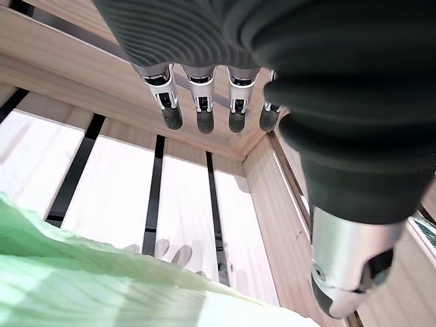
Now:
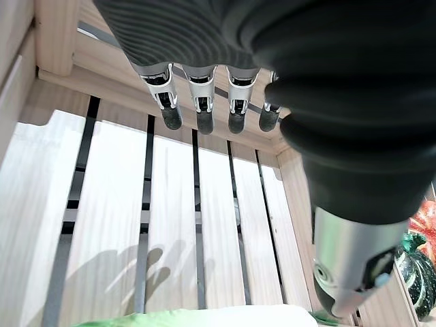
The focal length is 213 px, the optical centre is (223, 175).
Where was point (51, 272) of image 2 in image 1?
out of view
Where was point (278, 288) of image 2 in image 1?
out of view
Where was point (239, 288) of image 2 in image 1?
out of view
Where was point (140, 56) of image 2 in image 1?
on the gripper
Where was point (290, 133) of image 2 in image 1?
on the gripper
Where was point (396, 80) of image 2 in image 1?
on the gripper
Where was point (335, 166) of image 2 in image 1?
on the gripper
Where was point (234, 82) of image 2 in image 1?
on the gripper
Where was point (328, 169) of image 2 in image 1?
on the gripper
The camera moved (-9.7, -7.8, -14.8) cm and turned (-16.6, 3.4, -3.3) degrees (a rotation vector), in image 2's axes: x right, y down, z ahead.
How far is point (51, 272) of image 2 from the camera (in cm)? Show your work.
In image 1: out of view, so can't triangulate
Depth by eye ≈ 20.2 cm
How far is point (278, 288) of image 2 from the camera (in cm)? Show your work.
In image 1: out of view, so can't triangulate
Depth by eye ≈ 38.2 cm
